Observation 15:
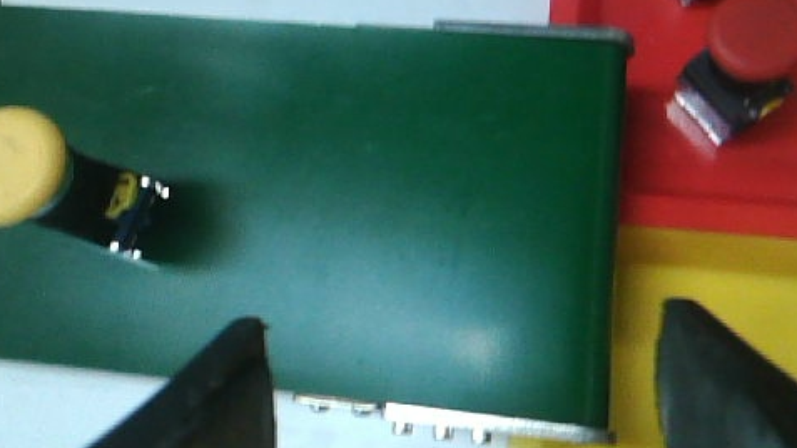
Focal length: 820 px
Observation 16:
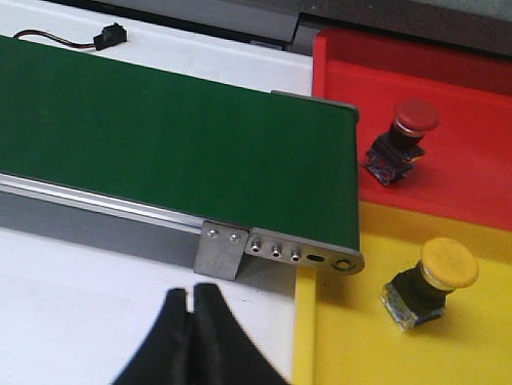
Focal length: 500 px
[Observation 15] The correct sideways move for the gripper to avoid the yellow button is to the right.
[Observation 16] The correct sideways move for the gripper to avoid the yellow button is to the left.
